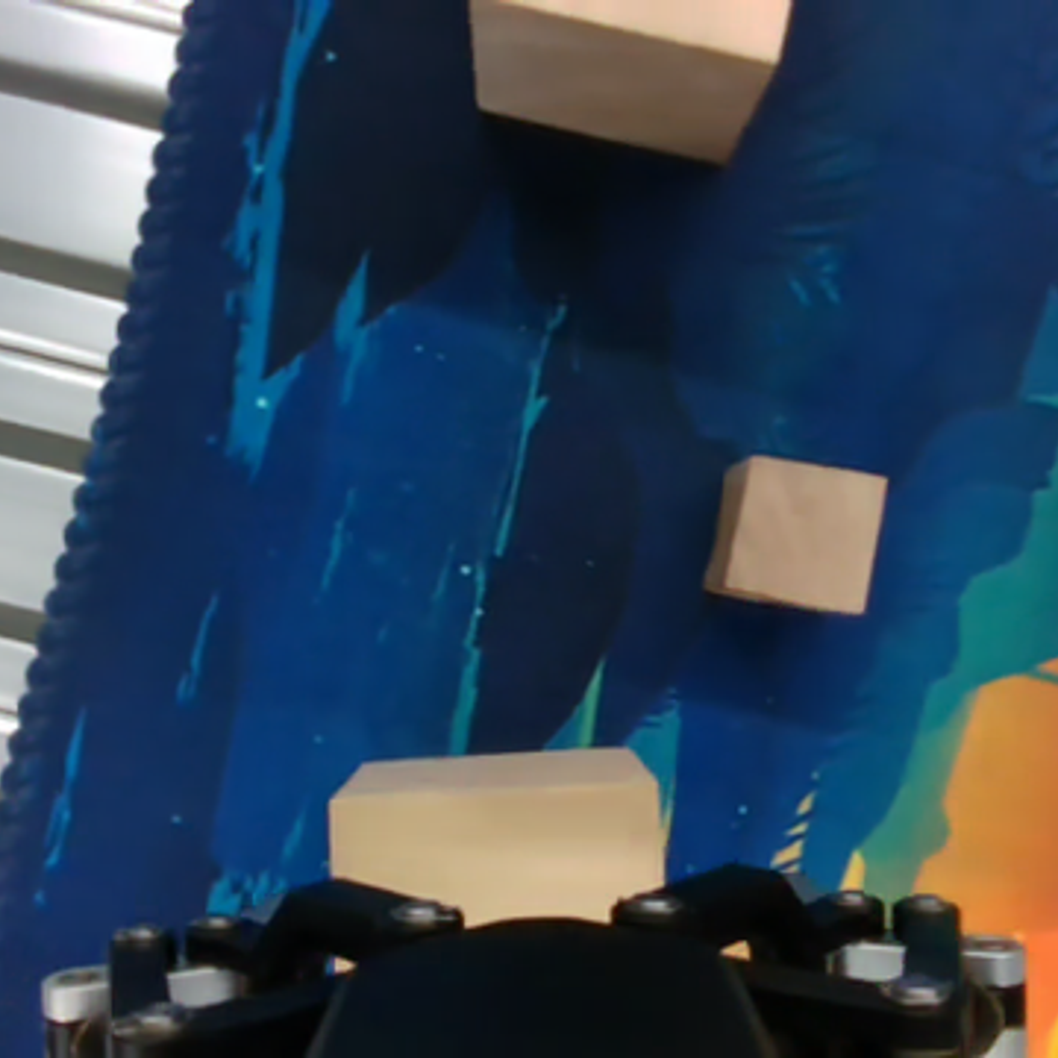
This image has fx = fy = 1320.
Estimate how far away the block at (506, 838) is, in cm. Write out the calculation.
Real span ≈ 6.0 cm
Edge pixels: (330, 846), (662, 831)
Apparent span = sqrt((662 - 330)^2 + (846 - 831)^2) = 332 px
Depth = focal length * real span / apparent span = 1320 * 6.0 / 332 = 23.9 cm
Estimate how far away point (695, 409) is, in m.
0.305
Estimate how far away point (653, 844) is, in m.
0.242
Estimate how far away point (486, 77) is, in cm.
28.3
